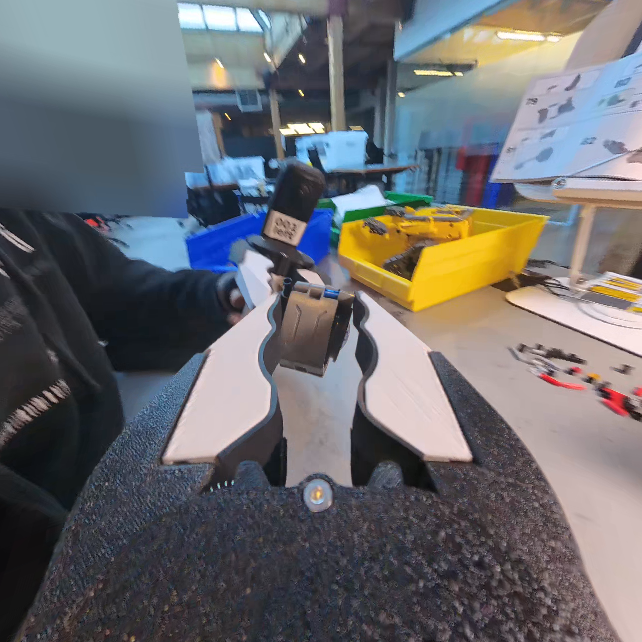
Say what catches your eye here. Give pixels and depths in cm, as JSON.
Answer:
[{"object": "blue bin", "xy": [214, 243], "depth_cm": 57.8}, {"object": "black sleeve", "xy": [156, 296], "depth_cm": 34.9}, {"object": "grey table", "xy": [485, 347], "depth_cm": 33.2}, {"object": "yellow bin", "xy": [451, 275], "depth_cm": 41.1}, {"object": "stand", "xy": [584, 244], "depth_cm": 38.1}, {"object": "small grey block assembly", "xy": [307, 336], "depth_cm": 13.6}]

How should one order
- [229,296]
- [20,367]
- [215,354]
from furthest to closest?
[229,296] → [20,367] → [215,354]

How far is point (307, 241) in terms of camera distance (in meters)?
0.549

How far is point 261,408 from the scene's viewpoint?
73 mm

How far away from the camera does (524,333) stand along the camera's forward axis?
0.349 metres

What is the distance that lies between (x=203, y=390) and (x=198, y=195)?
3481 millimetres

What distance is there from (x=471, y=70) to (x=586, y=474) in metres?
5.861

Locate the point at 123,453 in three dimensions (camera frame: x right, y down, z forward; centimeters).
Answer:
(-4.6, 3.1, 6.2)

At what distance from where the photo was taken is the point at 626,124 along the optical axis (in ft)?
0.948

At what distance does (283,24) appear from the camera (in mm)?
4841

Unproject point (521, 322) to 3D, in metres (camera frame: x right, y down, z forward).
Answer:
(0.277, 0.003, 0.372)

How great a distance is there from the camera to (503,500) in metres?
0.055

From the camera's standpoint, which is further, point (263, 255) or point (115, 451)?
point (263, 255)

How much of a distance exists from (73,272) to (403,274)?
0.471m

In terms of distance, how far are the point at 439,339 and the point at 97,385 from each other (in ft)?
1.238

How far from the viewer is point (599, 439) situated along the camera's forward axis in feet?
0.722

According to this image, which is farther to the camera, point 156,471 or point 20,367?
point 20,367

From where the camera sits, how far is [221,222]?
2.963m
